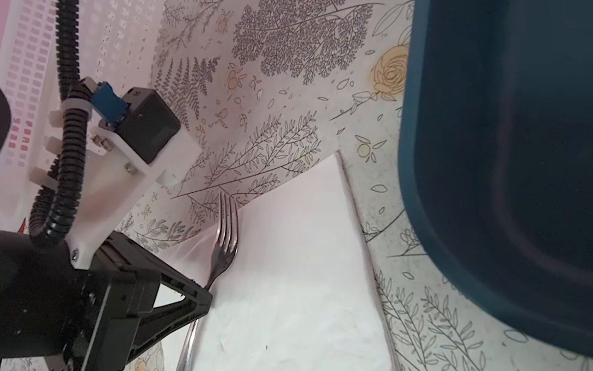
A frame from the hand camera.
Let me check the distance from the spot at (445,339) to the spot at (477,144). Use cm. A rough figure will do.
8 centimeters

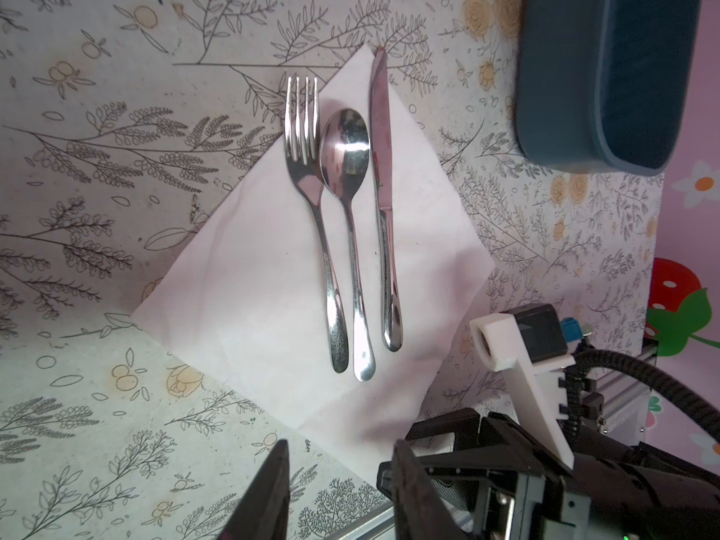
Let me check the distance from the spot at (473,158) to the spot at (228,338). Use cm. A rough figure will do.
22 centimeters

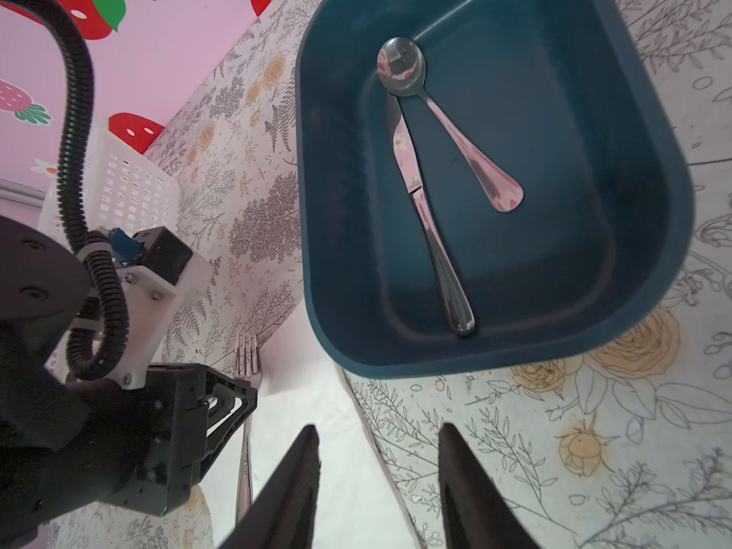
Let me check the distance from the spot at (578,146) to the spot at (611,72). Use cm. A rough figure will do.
5 centimeters

